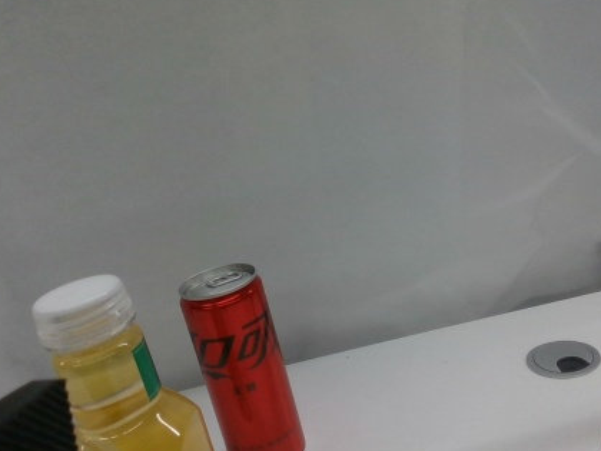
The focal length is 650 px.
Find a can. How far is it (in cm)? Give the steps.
Location: (243, 368)
Edge pixels: (206, 382), (282, 360)
Apparent span = √((282 - 206)² + (382 - 360)²) = 79 px
True span ≈ 5.3 cm
Distance from the camera = focal length · true span / apparent span = 650 · 5.3 / 79 = 43.6 cm
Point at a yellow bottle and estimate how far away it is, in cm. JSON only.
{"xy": [132, 421], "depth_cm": 29.0}
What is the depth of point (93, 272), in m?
0.597
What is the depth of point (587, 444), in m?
0.430
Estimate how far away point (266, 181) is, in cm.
59.2
